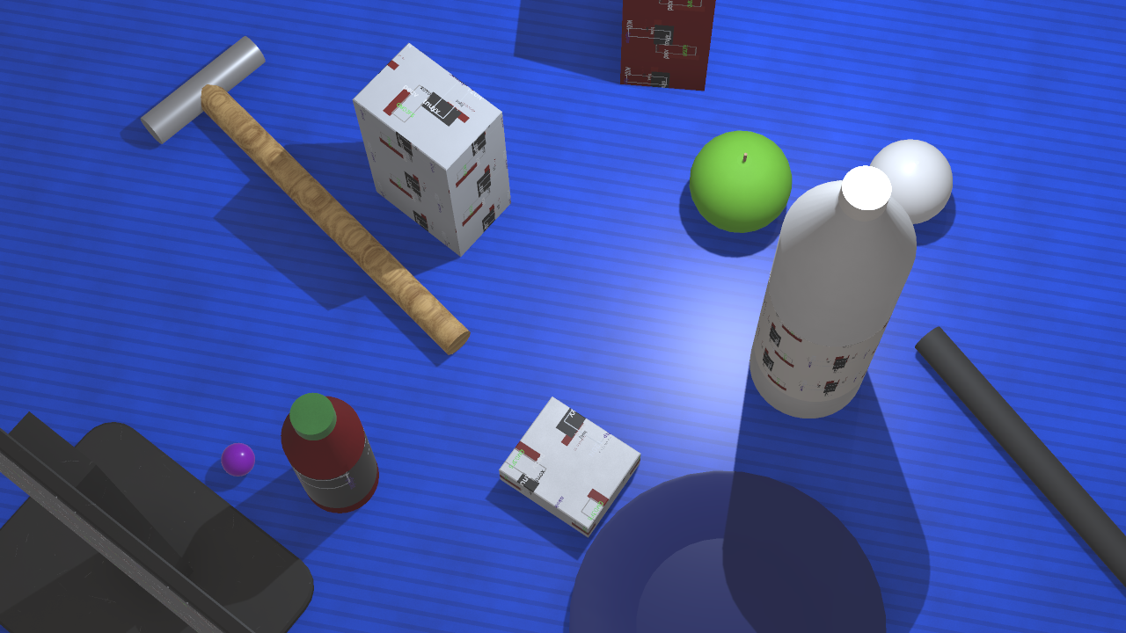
Could you tell me how far apart the box at pixel <435, 149> and the ball at pixel <237, 459> really are?
A. 0.7 meters B. 1.0 meters C. 0.3 meters D. 0.4 meters
-> C. 0.3 meters
Is the separation between the box at pixel <435, 149> and the camera under 3 meters?
A. No B. Yes
-> B. Yes
Determine whether the ball at pixel <237, 459> is located at a distance greater than 0.53 meters from the camera.
A. Yes B. No
-> A. Yes
Range to the bottle at pixel <830, 293>?
A. 1.7 meters B. 2.7 meters C. 1.1 meters D. 0.7 meters
-> C. 1.1 meters
What's the 3D distance the bottle at pixel <830, 293> to the point at <194, 180>?
A. 2.6 meters B. 1.2 meters C. 0.6 meters D. 5.5 meters
-> C. 0.6 meters
Can you estimate how far the point at <403, 67> is from the point at <213, 66>?
A. 0.1 meters B. 0.2 meters
-> B. 0.2 meters
I'd like the distance from the camera to the point at <403, 67>.
A. 3.8 meters B. 2.2 meters C. 0.7 meters D. 1.3 meters
-> D. 1.3 meters
